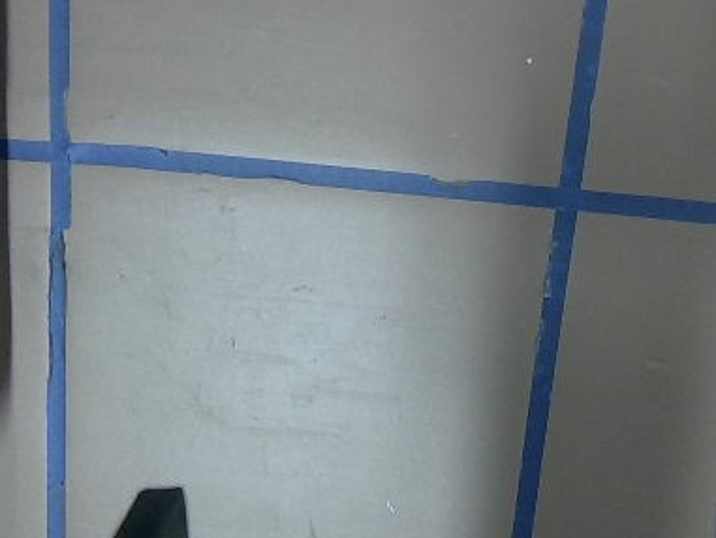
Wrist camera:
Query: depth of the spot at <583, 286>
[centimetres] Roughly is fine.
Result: 40 cm.
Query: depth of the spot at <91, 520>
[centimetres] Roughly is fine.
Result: 46 cm.
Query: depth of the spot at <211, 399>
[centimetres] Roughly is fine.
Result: 44 cm.
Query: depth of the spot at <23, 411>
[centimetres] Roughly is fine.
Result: 45 cm.
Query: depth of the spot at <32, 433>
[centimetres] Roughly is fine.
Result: 45 cm.
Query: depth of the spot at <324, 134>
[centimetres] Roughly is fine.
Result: 41 cm.
